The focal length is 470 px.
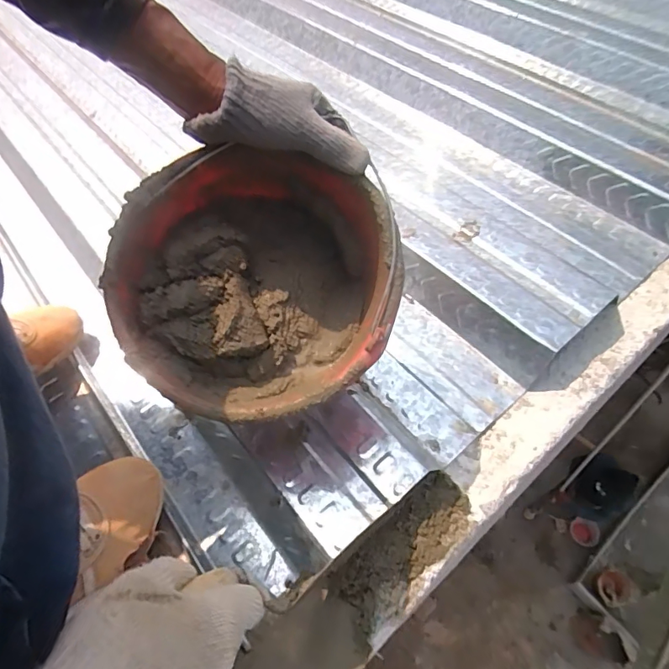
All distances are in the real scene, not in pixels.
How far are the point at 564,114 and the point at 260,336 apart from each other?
69.5 centimetres

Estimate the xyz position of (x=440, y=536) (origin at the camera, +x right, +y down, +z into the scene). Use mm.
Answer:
(107, 203, 468)

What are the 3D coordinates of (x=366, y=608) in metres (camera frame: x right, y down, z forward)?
(0.030, 0.258, 0.439)

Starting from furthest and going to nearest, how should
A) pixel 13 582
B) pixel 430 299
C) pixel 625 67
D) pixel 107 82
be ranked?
pixel 107 82, pixel 625 67, pixel 430 299, pixel 13 582

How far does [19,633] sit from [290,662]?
8.80 inches

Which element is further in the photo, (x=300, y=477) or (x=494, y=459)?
(x=494, y=459)

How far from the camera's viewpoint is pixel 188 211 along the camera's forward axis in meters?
0.438

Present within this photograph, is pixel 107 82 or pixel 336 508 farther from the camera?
pixel 107 82

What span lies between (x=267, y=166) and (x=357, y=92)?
648 mm

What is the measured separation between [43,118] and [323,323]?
79.5 cm

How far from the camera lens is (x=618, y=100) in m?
0.878

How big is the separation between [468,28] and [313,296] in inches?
37.09

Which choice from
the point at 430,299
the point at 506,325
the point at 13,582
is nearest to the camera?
the point at 13,582

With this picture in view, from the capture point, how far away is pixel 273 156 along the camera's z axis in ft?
1.322

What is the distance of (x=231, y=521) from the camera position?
0.495 m

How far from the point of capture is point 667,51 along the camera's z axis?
861 mm

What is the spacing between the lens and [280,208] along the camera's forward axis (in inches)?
18.18

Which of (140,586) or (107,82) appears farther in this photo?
(107,82)

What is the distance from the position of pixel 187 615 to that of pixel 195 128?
351 millimetres

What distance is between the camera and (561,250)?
0.665 metres

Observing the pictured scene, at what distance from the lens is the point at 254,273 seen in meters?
0.448

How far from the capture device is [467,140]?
0.818m

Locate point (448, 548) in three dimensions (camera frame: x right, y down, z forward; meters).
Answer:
(0.113, 0.212, 0.463)
